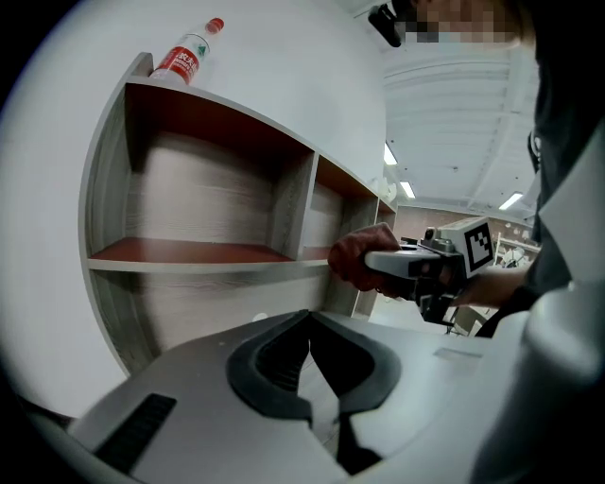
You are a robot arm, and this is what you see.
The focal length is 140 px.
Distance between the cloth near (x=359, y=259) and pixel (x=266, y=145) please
Straight line: 25.9 centimetres.
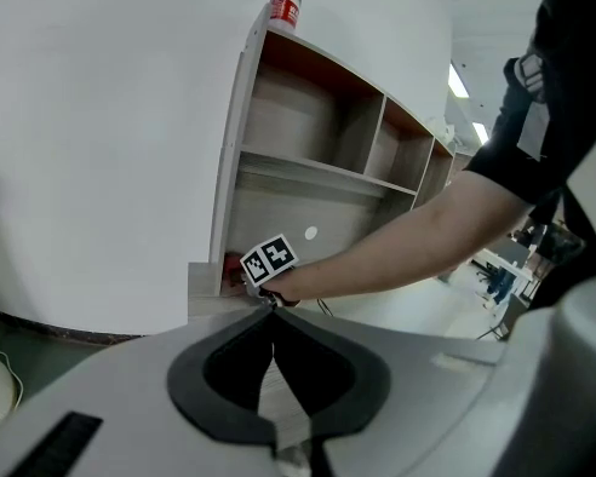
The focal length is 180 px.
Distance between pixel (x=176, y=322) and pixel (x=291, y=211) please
Straight line: 57.3 centimetres.
